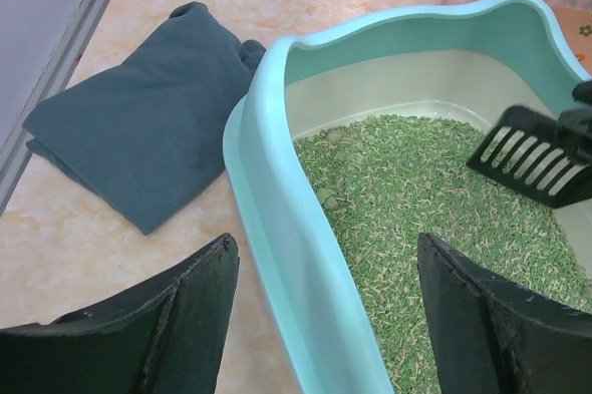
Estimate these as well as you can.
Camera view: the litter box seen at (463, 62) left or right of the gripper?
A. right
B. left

A

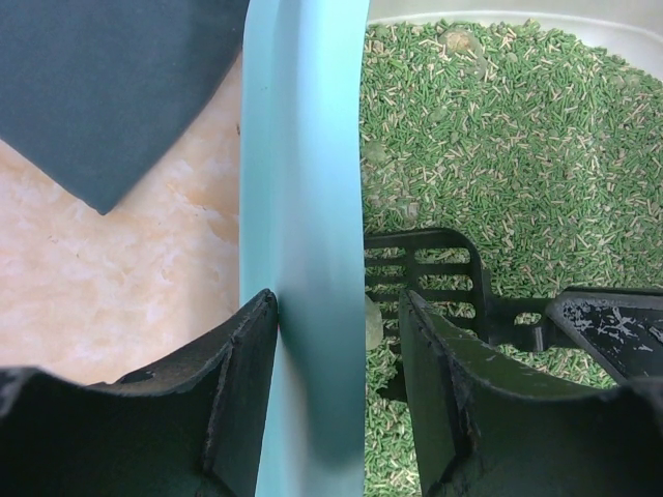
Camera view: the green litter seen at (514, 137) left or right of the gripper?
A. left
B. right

B

